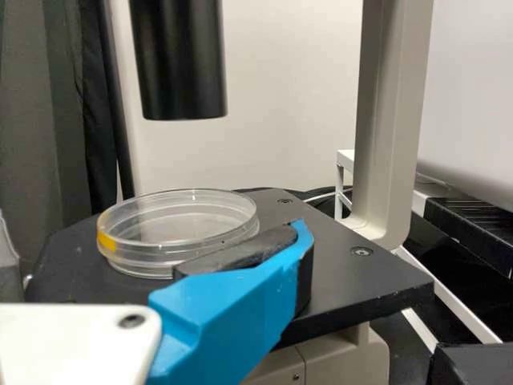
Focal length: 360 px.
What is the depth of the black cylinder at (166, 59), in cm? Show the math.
True size ≈ 4.2 cm
Opposite edges: (136, 61), (223, 57)
Size in the image = √((223 − 136)² + (61 − 57)²) = 87 px
Distance = focal length × true size ÷ size in the image = 360 × 4.2 ÷ 87 = 17.4 cm
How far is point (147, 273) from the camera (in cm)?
18.2
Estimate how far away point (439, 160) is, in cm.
34.3
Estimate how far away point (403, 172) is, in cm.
23.0
